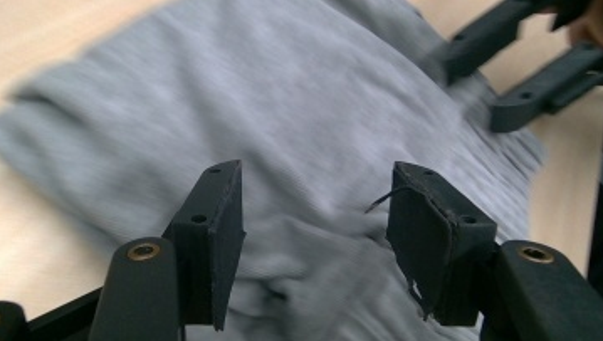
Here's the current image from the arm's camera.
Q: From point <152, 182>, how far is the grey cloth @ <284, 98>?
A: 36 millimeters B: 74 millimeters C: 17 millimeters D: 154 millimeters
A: B
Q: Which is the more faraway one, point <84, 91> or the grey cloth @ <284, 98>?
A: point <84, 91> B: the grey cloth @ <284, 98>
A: B
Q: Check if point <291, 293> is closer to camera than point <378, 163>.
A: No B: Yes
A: B
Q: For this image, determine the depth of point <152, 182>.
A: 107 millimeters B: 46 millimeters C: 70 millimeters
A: A
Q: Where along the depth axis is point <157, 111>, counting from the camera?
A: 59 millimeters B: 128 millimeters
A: B
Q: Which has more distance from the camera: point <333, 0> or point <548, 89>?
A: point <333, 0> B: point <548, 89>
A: A
